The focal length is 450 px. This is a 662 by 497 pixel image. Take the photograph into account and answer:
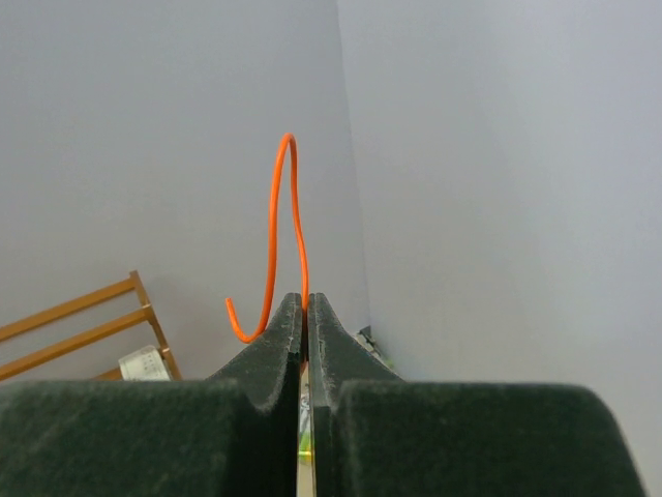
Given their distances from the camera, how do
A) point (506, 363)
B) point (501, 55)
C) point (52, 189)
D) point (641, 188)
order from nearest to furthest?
point (641, 188) → point (501, 55) → point (506, 363) → point (52, 189)

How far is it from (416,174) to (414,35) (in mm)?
161

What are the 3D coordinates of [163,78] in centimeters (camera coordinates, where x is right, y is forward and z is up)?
(-21.5, 56.7, 21.8)

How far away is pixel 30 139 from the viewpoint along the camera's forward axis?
530 millimetres

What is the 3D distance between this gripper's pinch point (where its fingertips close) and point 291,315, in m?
0.031

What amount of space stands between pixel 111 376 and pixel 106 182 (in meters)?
0.284

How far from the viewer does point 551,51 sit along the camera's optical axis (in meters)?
0.356

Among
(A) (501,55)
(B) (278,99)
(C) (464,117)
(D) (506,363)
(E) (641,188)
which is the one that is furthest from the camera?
(B) (278,99)

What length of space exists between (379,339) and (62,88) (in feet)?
2.179

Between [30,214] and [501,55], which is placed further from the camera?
[30,214]

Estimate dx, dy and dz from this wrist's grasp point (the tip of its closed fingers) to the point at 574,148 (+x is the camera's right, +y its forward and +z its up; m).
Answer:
(0.199, 0.211, 0.096)

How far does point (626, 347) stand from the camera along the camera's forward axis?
14.49 inches

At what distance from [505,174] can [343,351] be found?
392 mm

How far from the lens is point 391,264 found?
2.408 feet

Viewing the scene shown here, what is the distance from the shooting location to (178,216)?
651mm

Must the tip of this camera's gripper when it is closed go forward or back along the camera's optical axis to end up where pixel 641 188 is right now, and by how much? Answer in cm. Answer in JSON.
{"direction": "forward", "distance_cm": 17.1}

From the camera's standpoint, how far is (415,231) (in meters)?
0.627

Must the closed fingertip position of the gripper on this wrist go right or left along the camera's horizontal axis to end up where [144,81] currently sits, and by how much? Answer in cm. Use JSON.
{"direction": "left", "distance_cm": 22.8}

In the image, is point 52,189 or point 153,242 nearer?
point 52,189

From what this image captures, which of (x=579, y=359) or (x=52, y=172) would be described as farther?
(x=52, y=172)

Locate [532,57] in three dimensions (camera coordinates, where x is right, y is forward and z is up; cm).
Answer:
(16.3, 37.2, 15.5)

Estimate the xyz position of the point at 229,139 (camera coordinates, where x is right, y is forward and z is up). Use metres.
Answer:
(-0.146, 0.636, 0.155)

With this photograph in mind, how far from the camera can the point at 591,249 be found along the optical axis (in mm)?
371

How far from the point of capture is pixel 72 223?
59.1cm

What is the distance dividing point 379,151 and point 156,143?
309 millimetres

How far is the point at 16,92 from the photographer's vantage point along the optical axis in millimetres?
504

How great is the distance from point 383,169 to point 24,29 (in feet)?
1.549
